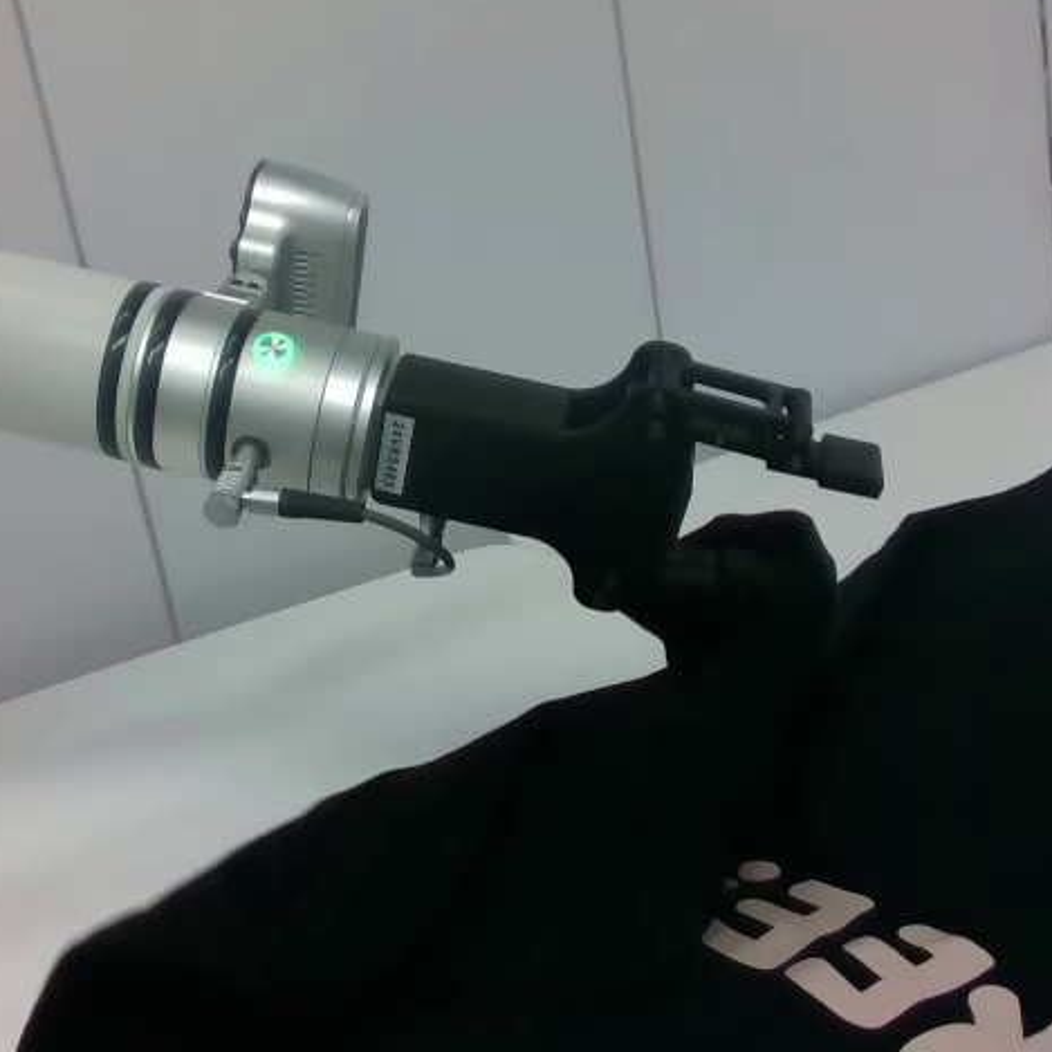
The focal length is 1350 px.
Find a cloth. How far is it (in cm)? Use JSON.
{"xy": [891, 754], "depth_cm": 50.4}
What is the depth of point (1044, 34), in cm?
109.3
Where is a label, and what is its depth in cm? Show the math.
Pixel: (398, 434)
Endpoints: (387, 493), (400, 415)
Size in the image = √((400 - 387)² + (493 - 415)²) = 79 px
True size ≈ 2.7 cm
Depth = focal length × true size / size in the image = 1350 × 2.7 / 79 = 46.1 cm
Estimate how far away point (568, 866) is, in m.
0.455
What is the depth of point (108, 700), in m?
0.750
